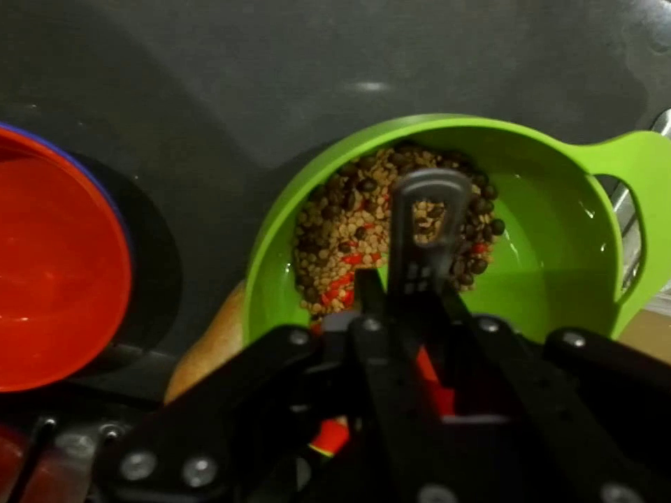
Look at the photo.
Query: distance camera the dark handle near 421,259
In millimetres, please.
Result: The depth is 144 mm.
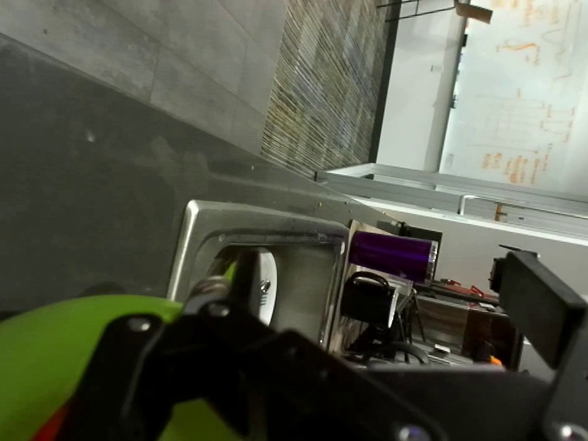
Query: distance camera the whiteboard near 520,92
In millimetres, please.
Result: The depth is 4651 mm.
